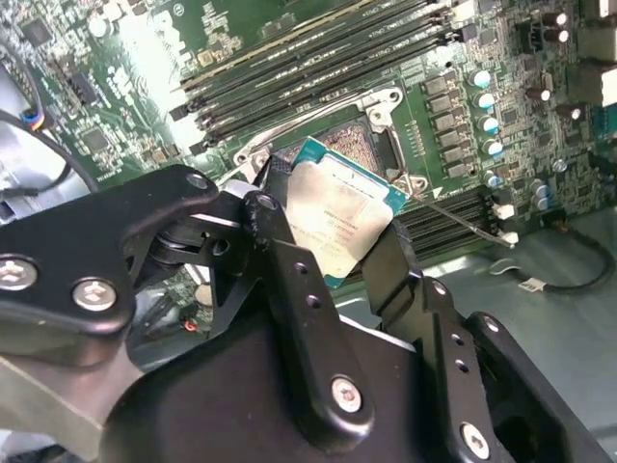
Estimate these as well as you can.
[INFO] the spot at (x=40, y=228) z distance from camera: 6.8 cm
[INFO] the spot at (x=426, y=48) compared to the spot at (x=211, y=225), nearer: the spot at (x=211, y=225)
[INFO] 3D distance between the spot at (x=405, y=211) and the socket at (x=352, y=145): 5.9 cm
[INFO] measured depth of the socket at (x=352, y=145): 22.2 cm
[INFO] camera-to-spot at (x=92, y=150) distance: 22.8 cm
